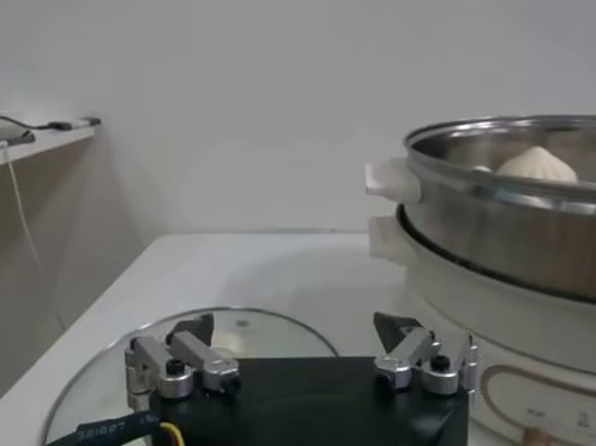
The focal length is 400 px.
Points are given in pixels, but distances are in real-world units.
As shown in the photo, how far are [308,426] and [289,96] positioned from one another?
0.586m

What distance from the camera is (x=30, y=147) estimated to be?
535mm

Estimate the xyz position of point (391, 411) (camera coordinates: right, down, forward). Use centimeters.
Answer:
(3.2, 6.5, 13.9)

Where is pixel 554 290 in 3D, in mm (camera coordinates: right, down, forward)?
(161, 42, 259)

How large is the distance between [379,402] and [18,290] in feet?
3.123

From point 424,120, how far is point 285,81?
228 millimetres

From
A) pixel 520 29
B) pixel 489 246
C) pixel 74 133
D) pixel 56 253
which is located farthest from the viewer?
pixel 56 253

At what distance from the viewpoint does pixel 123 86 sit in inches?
26.35

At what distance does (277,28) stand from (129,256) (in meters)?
0.511

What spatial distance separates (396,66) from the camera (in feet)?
2.023

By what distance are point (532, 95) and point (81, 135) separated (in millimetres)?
716

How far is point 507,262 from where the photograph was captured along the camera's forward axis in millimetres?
272

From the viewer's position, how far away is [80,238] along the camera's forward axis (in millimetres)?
783

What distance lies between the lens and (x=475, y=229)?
0.285 meters

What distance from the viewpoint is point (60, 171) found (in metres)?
0.736

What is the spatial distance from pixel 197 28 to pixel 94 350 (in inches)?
19.54

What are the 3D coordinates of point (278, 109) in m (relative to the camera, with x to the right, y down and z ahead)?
(-0.033, -0.187, 0.659)

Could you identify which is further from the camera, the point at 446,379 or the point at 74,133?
the point at 74,133

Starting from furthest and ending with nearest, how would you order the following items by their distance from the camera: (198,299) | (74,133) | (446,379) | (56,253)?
(56,253) → (74,133) → (198,299) → (446,379)

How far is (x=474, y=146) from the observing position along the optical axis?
451mm

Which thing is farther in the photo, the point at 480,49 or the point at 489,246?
the point at 480,49

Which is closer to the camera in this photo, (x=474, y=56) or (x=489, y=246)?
(x=489, y=246)

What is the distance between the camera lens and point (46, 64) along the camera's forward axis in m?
0.668
